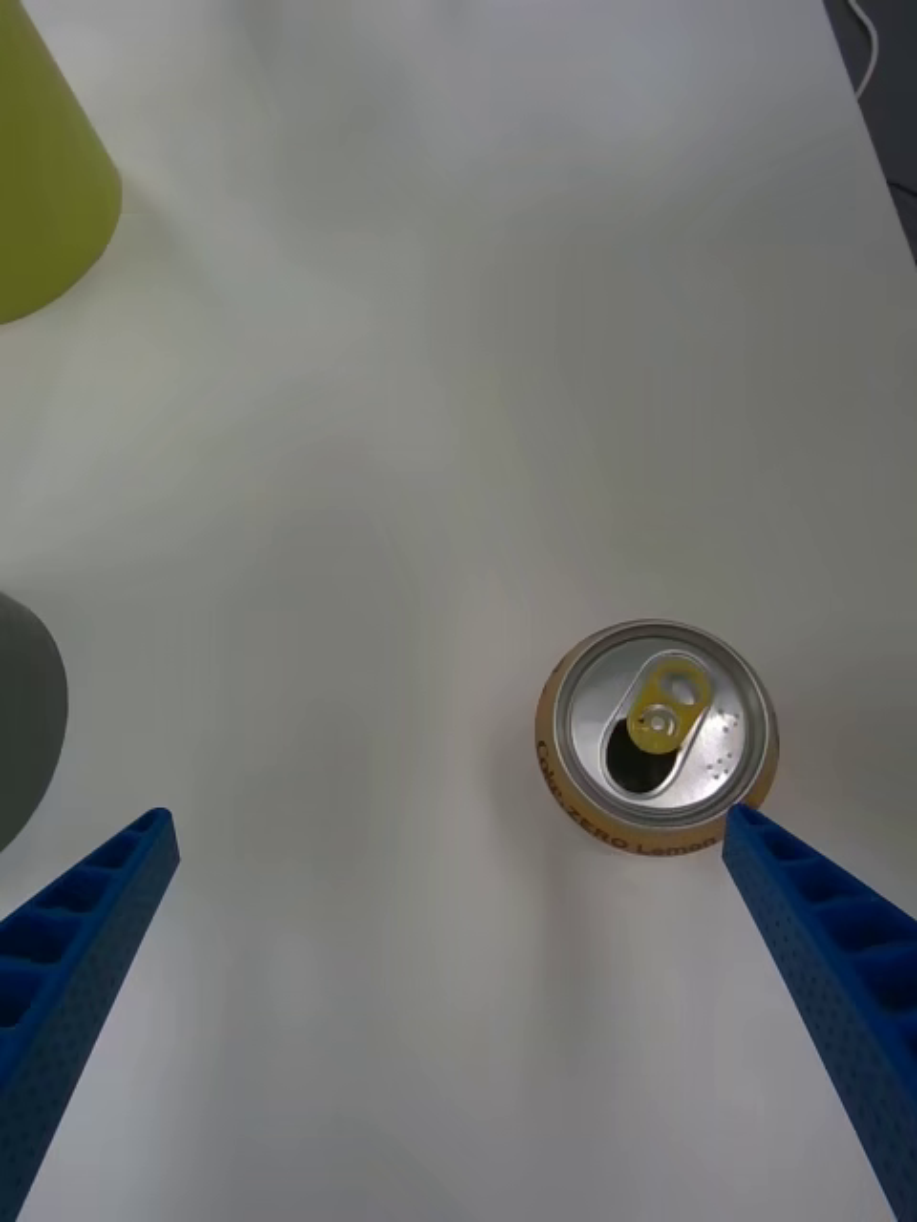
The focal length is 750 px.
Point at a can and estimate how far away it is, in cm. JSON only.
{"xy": [640, 736], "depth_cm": 19.4}
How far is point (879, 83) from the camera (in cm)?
135.0
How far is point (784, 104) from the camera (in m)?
0.409
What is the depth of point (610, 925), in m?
0.293
